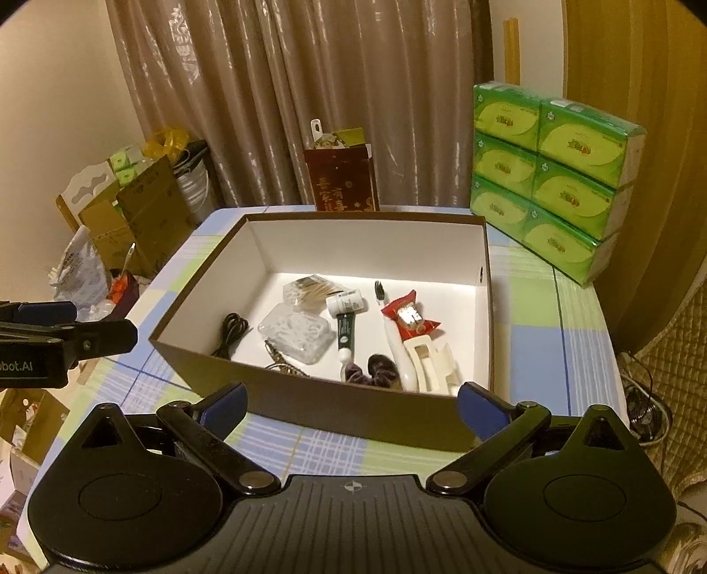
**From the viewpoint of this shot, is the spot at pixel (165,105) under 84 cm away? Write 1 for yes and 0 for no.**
0

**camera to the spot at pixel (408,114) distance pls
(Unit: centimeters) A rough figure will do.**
116 cm

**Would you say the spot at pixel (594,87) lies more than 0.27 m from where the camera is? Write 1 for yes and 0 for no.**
1

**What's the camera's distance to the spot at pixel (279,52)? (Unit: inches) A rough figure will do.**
38 in

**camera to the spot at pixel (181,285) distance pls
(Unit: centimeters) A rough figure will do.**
55 cm

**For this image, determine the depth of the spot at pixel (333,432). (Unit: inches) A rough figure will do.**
13 in

